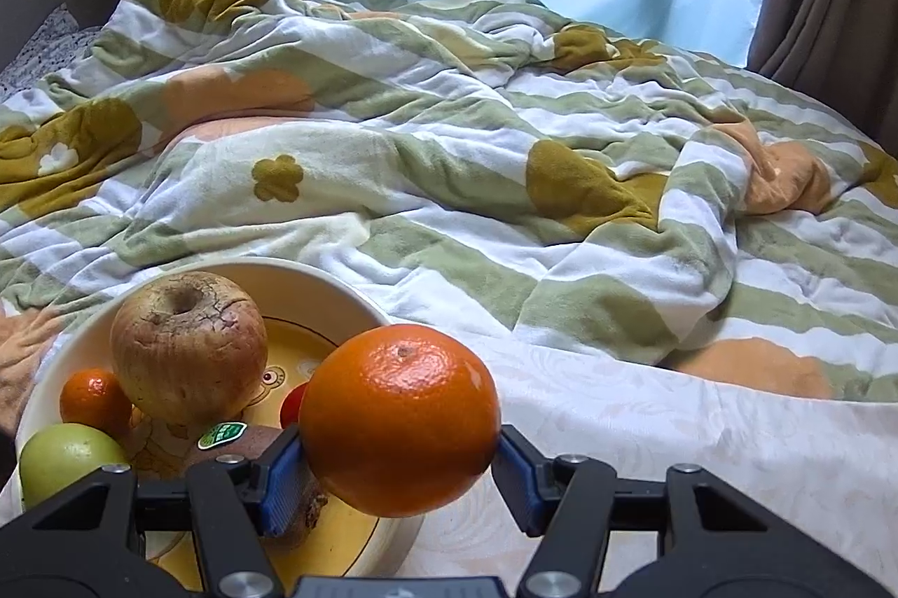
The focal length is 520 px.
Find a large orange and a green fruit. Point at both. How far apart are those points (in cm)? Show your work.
Large orange: pixel (400, 412), depth ≈ 12.0 cm
Green fruit: pixel (58, 454), depth ≈ 17.0 cm
Gap in the image plane ≈ 13.9 cm
Depth gap = 17.0 - 12.0 = 5.0 cm
Total distance = √(gap in the image plane² + depth gap²) = √(13.9² + 5.0²) = 14.8 cm
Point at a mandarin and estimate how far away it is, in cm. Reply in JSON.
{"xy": [93, 397], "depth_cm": 20.5}
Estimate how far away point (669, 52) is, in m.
0.823
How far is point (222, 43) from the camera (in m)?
0.740
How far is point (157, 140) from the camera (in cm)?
72.2
